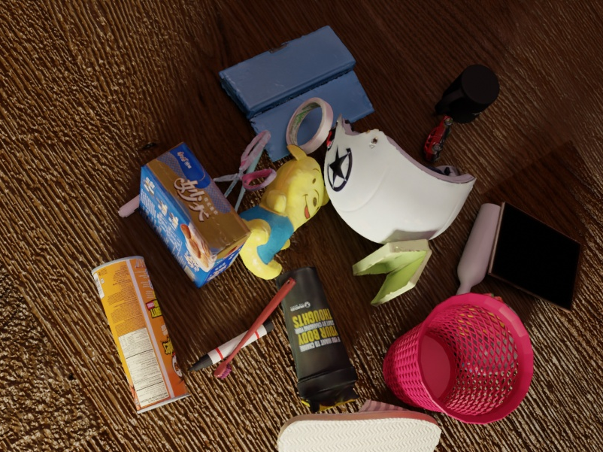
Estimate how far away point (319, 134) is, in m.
1.115
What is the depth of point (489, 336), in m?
1.189
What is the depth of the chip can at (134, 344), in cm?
100.3
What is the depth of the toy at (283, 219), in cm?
107.9
